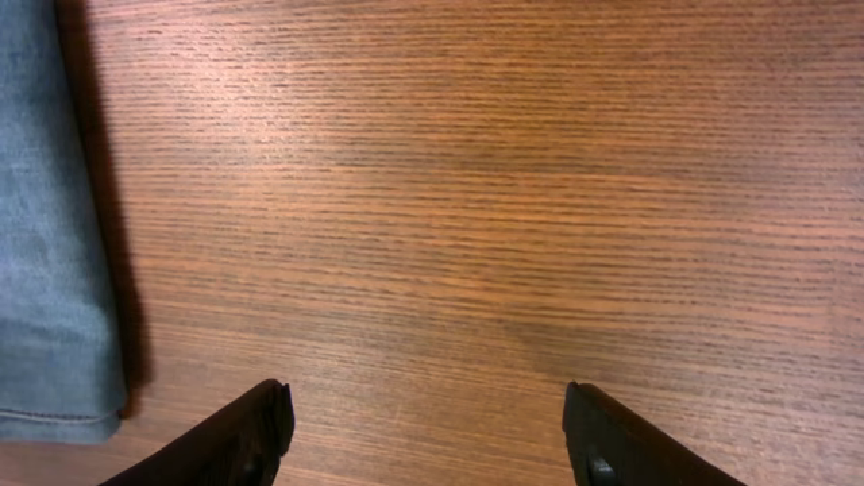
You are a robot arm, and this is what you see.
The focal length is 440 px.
What's the spacing between the jaw tips and the blue cloth at [61, 370]?
Options: 15.1 inches | 7.9 inches
=> 7.9 inches
